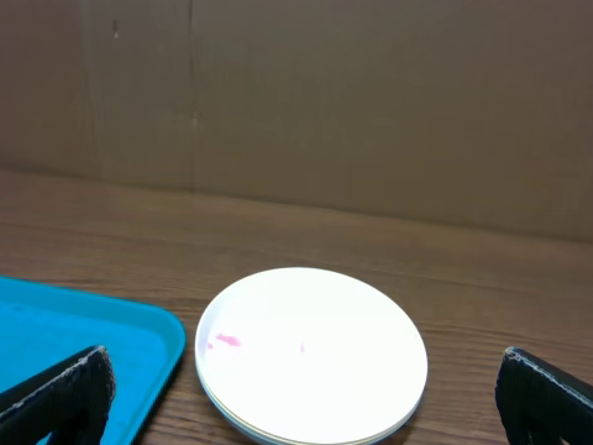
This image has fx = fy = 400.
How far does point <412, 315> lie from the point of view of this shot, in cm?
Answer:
Looks like 41.1 centimeters.
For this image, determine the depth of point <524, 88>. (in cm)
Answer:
51.6 centimeters or so.
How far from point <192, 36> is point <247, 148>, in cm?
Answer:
About 16.7 centimeters, straight-line.
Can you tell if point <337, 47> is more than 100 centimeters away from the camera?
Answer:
no
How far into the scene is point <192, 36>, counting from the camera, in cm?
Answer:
Approximately 53.1 centimeters.
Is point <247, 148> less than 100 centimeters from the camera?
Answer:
yes
